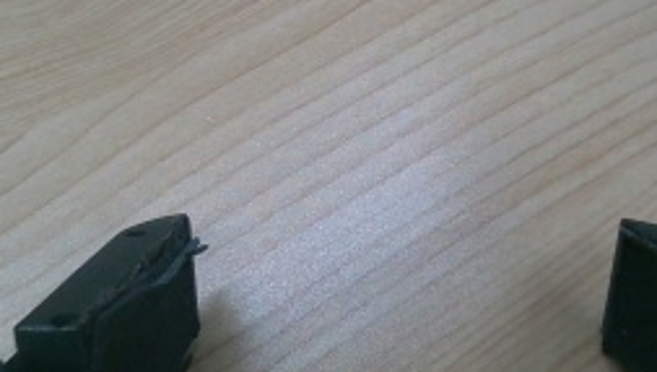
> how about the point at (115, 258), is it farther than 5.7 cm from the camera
yes
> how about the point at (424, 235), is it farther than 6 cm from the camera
yes
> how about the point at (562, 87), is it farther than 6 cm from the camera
yes
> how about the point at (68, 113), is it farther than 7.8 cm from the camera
yes
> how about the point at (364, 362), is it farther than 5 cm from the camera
yes
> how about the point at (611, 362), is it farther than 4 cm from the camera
yes
